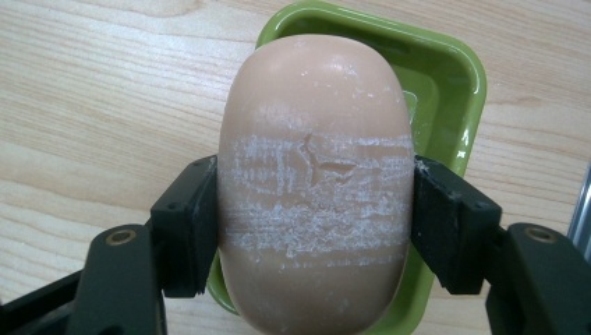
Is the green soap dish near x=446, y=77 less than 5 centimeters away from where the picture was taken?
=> no
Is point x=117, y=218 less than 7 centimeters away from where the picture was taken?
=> no
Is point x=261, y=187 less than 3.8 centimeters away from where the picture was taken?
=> no
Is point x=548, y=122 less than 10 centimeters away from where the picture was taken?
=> no
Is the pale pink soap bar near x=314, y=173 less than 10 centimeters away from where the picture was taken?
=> yes
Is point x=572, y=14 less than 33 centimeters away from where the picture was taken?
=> yes
